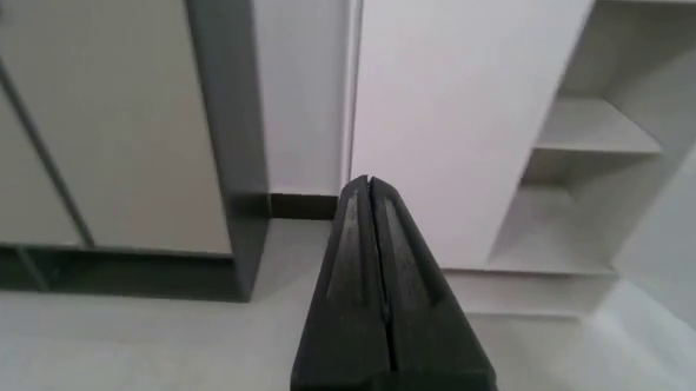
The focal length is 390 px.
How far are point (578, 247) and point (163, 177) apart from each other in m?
0.583

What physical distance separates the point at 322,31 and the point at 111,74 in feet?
0.960

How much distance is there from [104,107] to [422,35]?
0.321m

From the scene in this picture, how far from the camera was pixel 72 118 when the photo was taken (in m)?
0.393

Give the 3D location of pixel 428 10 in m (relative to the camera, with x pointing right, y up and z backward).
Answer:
(0.067, 0.156, -0.328)

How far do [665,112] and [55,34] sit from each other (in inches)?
26.29

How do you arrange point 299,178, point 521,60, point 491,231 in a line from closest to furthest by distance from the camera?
point 521,60 → point 491,231 → point 299,178

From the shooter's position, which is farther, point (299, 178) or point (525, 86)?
point (299, 178)

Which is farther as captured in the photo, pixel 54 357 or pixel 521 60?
pixel 54 357

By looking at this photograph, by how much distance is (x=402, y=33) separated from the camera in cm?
34.0

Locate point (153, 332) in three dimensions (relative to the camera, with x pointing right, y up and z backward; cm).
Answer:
(-28.7, -20.3, -54.9)

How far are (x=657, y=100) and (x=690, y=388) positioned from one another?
1.359ft

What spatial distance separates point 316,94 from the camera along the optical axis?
614mm

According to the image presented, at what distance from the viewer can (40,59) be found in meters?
0.355

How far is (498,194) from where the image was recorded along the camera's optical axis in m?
0.455

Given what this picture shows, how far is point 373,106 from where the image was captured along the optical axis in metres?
0.385

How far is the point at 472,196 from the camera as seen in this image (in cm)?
45.7

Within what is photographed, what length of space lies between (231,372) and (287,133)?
1.254 feet

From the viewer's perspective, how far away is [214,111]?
0.398 metres

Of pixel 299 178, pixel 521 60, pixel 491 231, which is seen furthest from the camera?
pixel 299 178

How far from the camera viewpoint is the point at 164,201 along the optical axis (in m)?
0.462

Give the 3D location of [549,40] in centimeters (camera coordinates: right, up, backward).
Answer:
(17.7, 13.6, -34.4)

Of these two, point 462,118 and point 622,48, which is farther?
point 622,48
